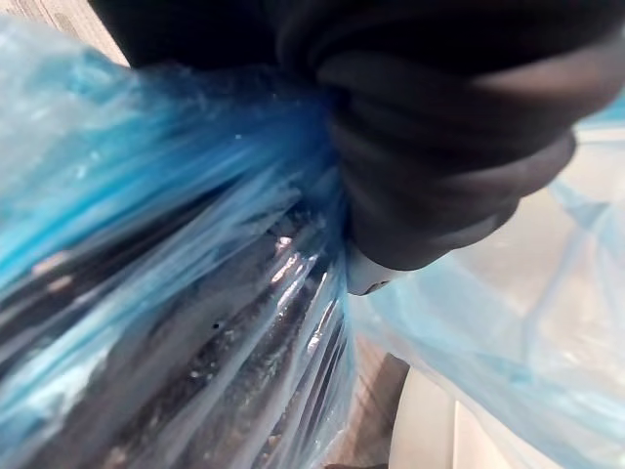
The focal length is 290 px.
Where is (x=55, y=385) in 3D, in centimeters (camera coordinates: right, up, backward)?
(-5.8, -3.1, -6.3)

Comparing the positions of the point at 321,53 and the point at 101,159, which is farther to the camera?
the point at 101,159

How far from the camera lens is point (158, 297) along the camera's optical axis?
7.4cm

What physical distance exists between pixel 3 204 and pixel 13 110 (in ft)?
0.136

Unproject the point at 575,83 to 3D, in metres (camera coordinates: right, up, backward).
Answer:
(0.036, 0.023, -0.042)

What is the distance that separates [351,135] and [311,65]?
0.015m

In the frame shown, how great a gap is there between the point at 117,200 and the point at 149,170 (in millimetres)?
11

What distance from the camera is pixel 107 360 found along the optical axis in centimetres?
6.9

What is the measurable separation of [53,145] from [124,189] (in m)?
0.029

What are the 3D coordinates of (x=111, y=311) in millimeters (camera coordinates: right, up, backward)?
(-49, -16, -70)

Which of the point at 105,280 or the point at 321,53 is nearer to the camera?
the point at 321,53

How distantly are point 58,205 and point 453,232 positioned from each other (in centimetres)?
9.5

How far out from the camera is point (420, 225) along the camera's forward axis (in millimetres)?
66

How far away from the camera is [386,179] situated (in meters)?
0.062

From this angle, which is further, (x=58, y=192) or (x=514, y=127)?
(x=58, y=192)

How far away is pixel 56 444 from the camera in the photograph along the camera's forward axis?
0.062 metres

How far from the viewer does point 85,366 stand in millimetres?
66

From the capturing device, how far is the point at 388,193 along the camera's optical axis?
64 mm

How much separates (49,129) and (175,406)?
0.086m

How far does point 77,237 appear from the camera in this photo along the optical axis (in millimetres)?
71

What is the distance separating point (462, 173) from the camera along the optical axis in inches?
2.14
